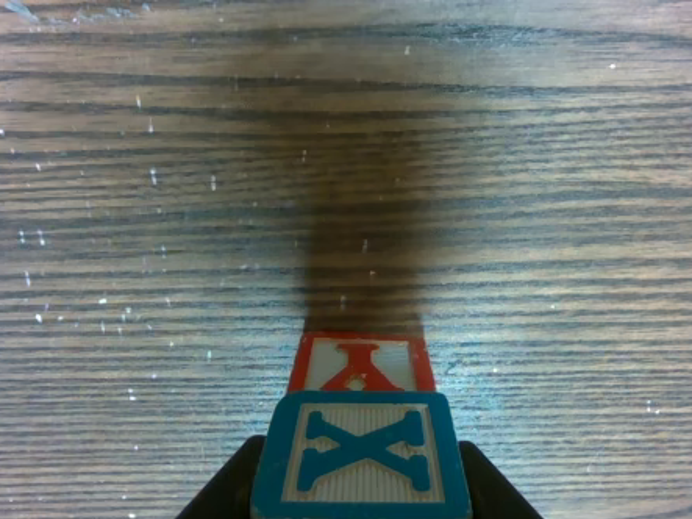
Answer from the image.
Q: In a depth map where nearer surfaces are rendered brighter, which of the hammer-print cube at pixel <346, 360> or the pale hammer-printed wooden cube at pixel <360, 477> would appear brighter?
A: The pale hammer-printed wooden cube
Q: Making a collage where they overlap and the real depth order is kept, which of the pale hammer-printed wooden cube at pixel <360, 477> or the hammer-print cube at pixel <346, 360> goes in front?
A: The pale hammer-printed wooden cube
Q: If y counts upward from the bottom of the image, does max(y of the hammer-print cube at pixel <346, 360>, y of the pale hammer-printed wooden cube at pixel <360, 477>) equal the y of the hammer-print cube at pixel <346, 360>?
A: Yes
